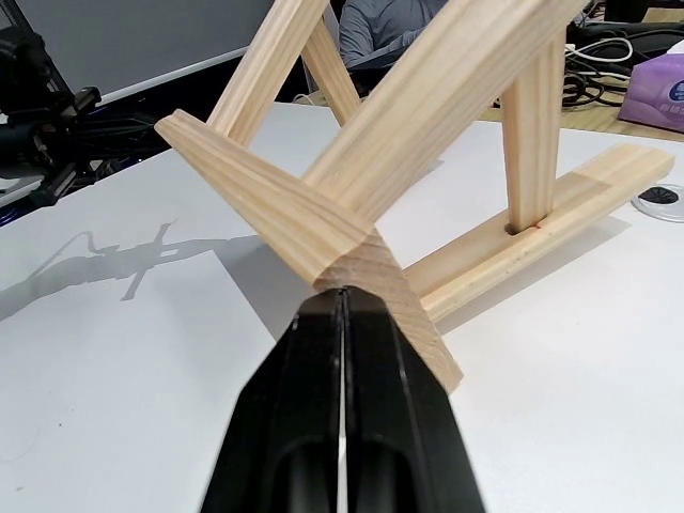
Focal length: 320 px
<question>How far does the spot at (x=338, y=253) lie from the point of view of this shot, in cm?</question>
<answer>10.0 centimetres.</answer>
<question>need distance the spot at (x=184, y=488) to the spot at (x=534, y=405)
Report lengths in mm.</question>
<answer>201 millimetres.</answer>
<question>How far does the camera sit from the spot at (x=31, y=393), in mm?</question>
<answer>255 millimetres.</answer>
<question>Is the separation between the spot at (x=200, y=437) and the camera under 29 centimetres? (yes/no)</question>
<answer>Yes.</answer>
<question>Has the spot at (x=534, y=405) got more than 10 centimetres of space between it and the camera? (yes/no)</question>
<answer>Yes.</answer>
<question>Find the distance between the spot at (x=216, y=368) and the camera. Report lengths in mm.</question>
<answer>242 millimetres.</answer>
